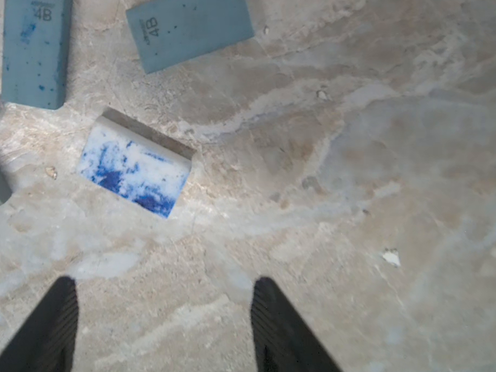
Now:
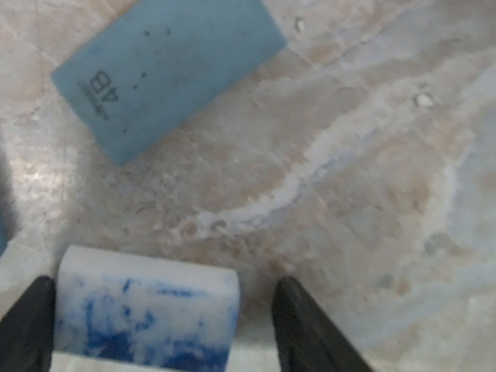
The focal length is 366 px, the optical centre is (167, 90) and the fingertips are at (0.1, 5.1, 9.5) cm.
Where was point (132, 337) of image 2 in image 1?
[123, 176]
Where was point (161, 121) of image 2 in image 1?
[176, 55]
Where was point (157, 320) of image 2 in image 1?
[140, 169]
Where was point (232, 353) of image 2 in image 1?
[176, 207]
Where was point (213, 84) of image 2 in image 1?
[210, 44]
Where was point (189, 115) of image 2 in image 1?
[192, 58]
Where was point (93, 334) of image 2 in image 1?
[101, 167]
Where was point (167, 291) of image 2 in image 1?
[151, 154]
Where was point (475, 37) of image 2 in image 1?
[357, 68]
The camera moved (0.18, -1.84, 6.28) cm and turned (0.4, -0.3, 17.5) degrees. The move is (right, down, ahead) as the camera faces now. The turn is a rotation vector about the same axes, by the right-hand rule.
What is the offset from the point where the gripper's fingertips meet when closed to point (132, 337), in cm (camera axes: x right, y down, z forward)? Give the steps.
Same point in image 1: (123, 176)
Lens distortion: small
Without the rotation = (123, 176) rotated by (-0.4, 0.3, -17.5) degrees = (153, 188)
Disparity in y = 188 - 337 = -149 px
Pixels from centre = 188 - 90 = 98 px
Depth = (focal length * move down - pixels from centre * move ahead) / disparity = (366 * (-1.84) - 98 * 6.28) / (-149) = (-673.44 - 615.44) / (-149) = -1288.88 / (-149) = 8.7 cm
Right of the camera ≈ -0.8 cm
Down from the camera ≈ 5.5 cm
From the fingertips = (right, down, depth) - fingertips = (-0.8, 5.5, 8.7) - (0.1, 5.1, 9.5) = (-0.9, 0.4, -0.8) cm
Between the fingers? yes
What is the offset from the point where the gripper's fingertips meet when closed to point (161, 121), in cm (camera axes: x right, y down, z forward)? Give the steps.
Same point in image 1: (176, 55)
Lens distortion: small, but non-square pixels can throw off triangulation
Depth by eye ≈ 7.9 cm
Right of the camera = (x - centre x) * depth / focal length = (161 - 167) * 7.9 / 366 = -0.1 cm
Down from the camera = (y - centre y) * depth / focal length = (121 - 90) * 7.9 / 366 = 0.7 cm
From the fingertips = (right, down, depth) - fingertips = (-0.1, 0.7, 7.9) - (0.1, 5.1, 9.5) = (-0.2, -4.4, -1.6) cm
Between the fingers? no
